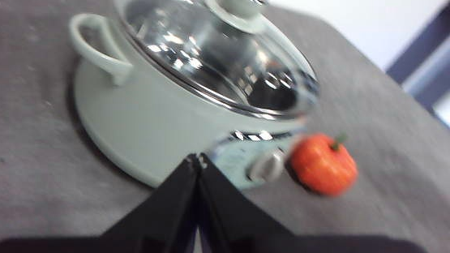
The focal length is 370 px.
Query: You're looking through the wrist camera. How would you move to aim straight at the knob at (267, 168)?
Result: That's 6.5 cm to the right and 11.2 cm down.
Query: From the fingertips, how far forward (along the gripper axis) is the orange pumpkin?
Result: Around 28.7 cm forward.
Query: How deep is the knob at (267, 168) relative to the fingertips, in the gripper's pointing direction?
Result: Estimated 17.5 cm.
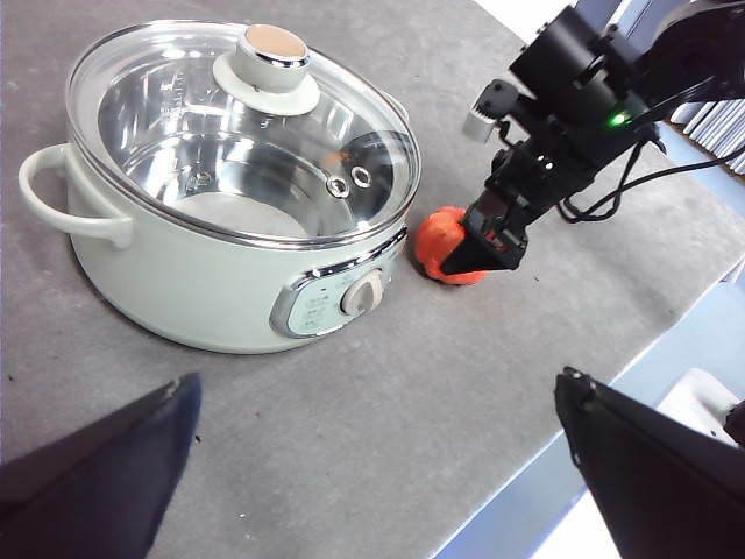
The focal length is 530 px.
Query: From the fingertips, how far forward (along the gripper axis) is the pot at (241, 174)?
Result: Around 38.0 cm forward.
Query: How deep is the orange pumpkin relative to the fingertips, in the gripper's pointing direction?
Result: Estimated 37.1 cm.
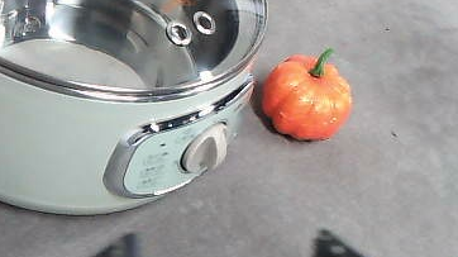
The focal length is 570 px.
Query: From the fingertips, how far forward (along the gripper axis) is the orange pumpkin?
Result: Around 36.9 cm forward.
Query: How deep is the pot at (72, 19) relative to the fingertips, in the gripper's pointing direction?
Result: Estimated 37.8 cm.
